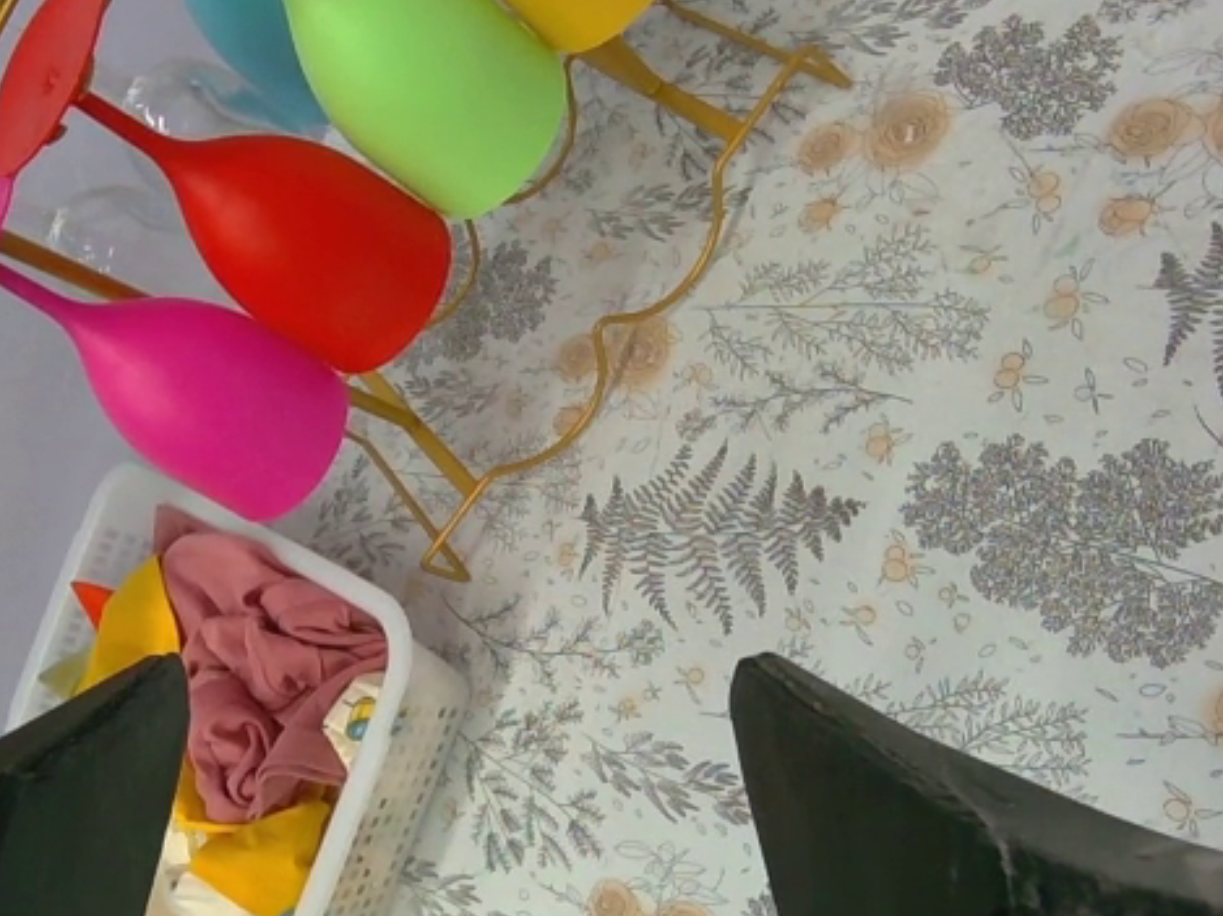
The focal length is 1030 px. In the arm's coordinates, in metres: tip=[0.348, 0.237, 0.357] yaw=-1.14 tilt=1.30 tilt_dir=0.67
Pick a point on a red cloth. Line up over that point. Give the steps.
Red cloth: at (275, 648)
Spot straight below the gripper: (1033, 814)
Error right in the picture ~ -0.324 m
Error up in the picture ~ 0.096 m
Picture right, in the arm's axes = (cos(yaw), sin(yaw)) = (cos(-1.14), sin(-1.14)) = (0.418, -0.909)
Picture up, in the arm's axes = (-sin(yaw), cos(yaw)) = (0.909, 0.418)
Move = error right * picture right + error up * picture up = -0.324 * (0.418, -0.909) + 0.096 * (0.909, 0.418) = (-0.048, 0.335) m
Target = tip + move = (0.348, 0.237) + (-0.048, 0.335) = (0.300, 0.572) m
Length of the move = sqrt((-0.048)**2 + 0.335**2) = 0.338 m
Lined up before moving (within 0.02 m)? 0.338 >= 0.02, so no
